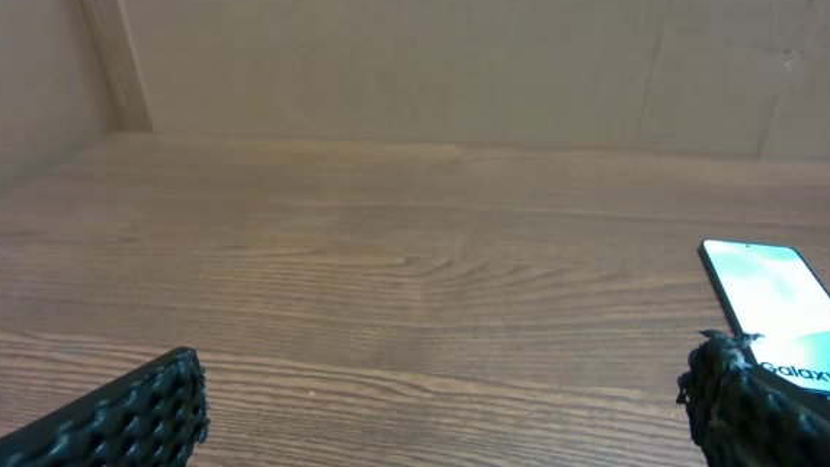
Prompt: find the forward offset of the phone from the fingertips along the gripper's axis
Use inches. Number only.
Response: 6.3

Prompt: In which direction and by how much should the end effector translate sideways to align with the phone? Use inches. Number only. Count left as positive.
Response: -9.6

